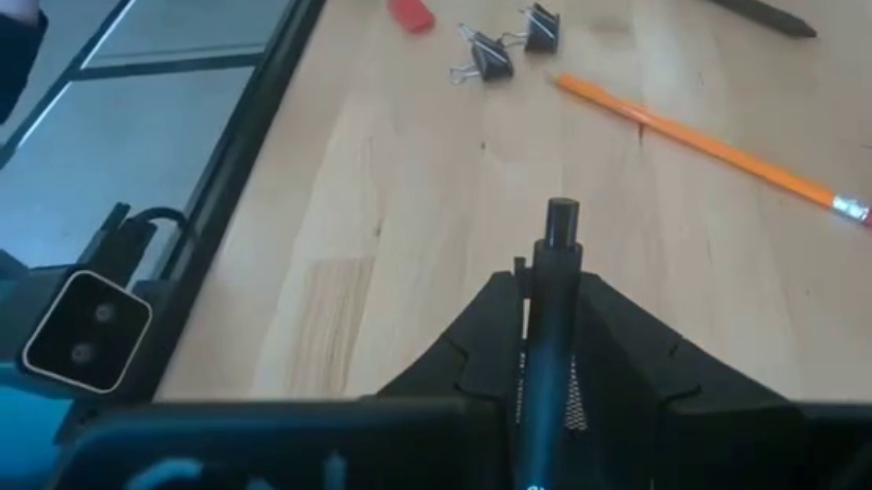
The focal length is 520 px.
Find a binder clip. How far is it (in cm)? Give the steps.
Position in the image: (539, 40)
Edge pixels: (528, 52), (531, 7)
Span in pixels = √((531 − 528)² + (52 − 7)²) = 45 px
Actual span ≈ 3.0 cm
Depth = focal length × actual span / span in pixels = 520 × 3.0 / 45 = 34.7 cm
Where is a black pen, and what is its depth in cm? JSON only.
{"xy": [751, 8], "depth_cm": 32.0}
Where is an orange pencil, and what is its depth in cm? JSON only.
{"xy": [671, 127], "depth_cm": 27.6}
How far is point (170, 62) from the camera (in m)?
1.78
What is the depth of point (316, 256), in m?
0.26
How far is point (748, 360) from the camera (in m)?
0.20
